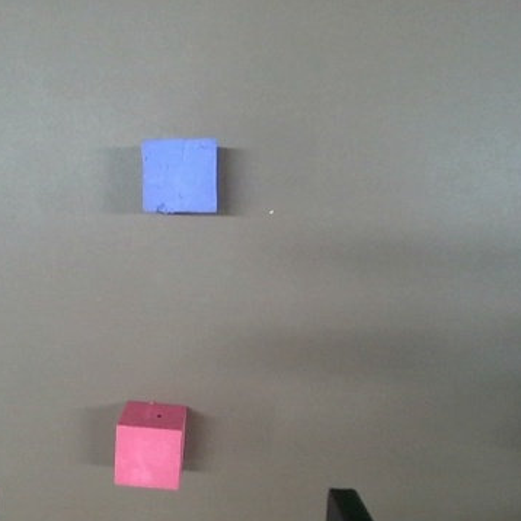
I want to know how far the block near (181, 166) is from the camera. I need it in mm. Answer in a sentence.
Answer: Measured from the camera, the block near (181, 166) is 463 mm away.
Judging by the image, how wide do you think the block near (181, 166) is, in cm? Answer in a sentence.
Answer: The estimated width of the block near (181, 166) is 6.0 cm.
